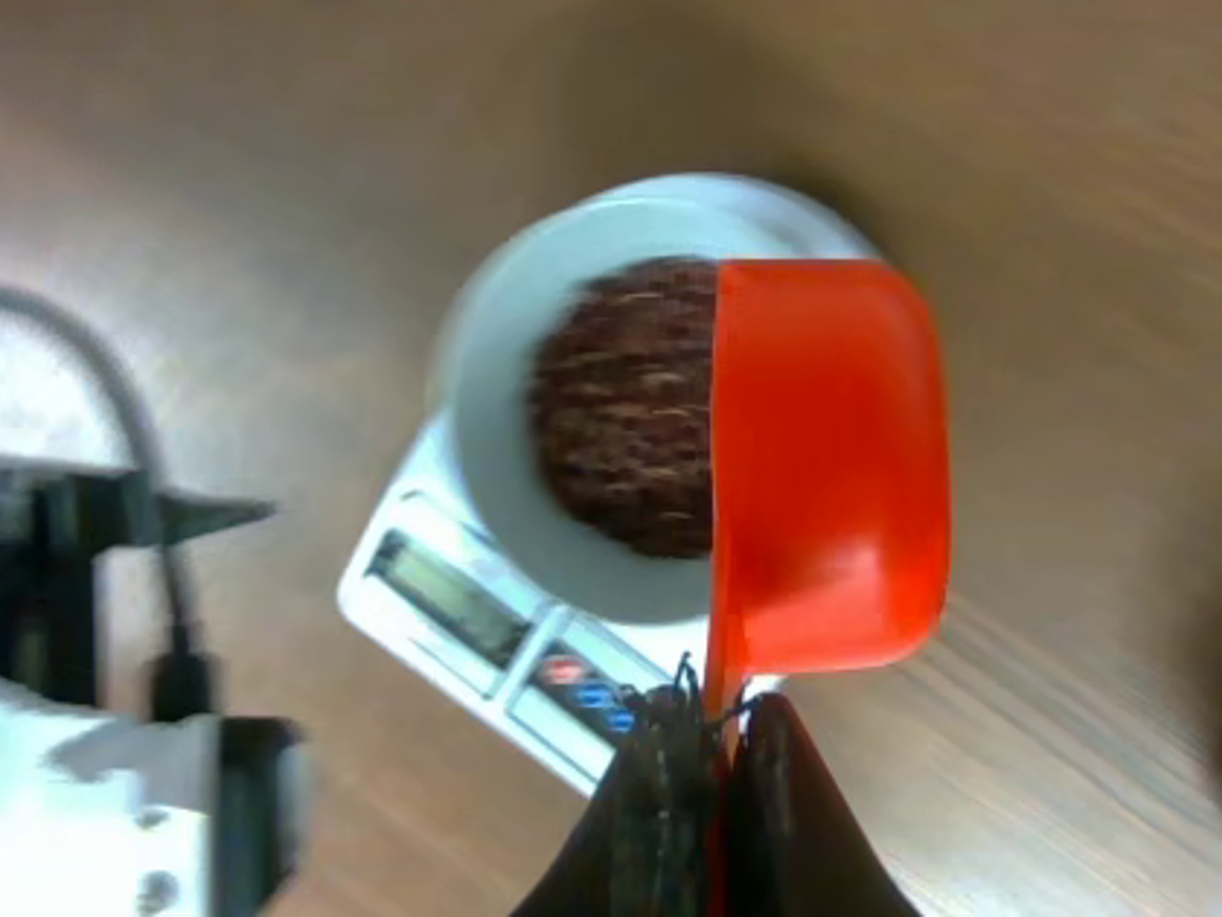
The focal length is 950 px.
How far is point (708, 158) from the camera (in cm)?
34.0
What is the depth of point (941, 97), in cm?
32.4
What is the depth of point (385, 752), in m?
0.383
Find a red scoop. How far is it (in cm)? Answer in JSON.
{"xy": [827, 478], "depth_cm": 9.3}
